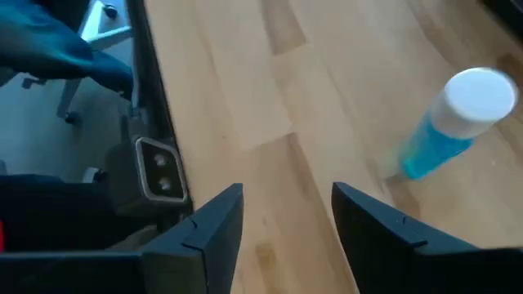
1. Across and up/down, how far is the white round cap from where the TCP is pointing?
65 mm to the right, 38 mm up.
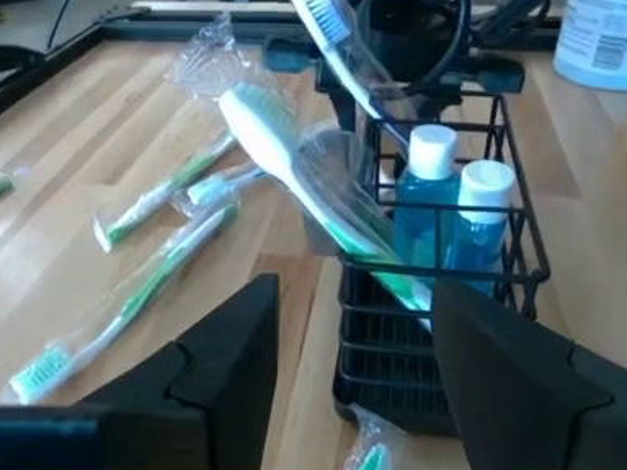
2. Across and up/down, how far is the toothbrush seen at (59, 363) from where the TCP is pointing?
138 mm to the left, 109 mm down.
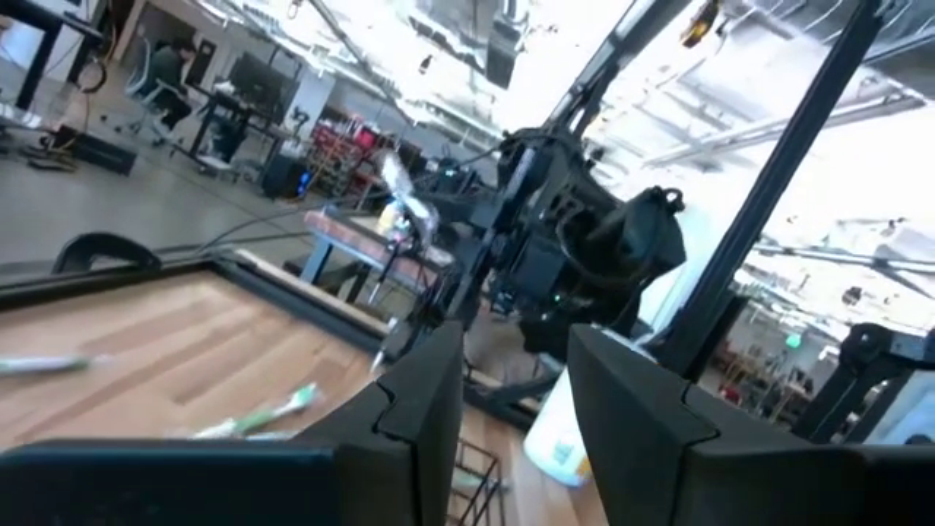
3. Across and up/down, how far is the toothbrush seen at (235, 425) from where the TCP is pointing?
230 mm to the left, 233 mm down.
